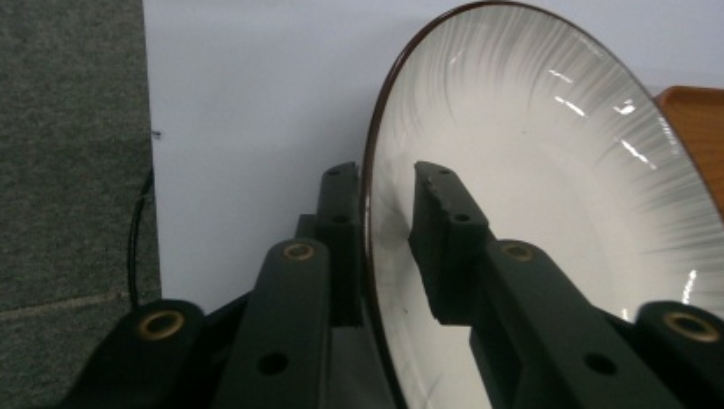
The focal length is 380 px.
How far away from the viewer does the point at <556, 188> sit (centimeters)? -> 16.6 centimeters.
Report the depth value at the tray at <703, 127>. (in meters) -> 0.231 meters.
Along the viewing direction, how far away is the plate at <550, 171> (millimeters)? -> 167 millimeters.
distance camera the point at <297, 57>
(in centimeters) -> 14.1 centimeters.
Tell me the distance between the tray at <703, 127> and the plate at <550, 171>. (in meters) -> 0.144 meters.
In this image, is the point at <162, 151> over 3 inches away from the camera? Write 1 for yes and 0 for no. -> 1
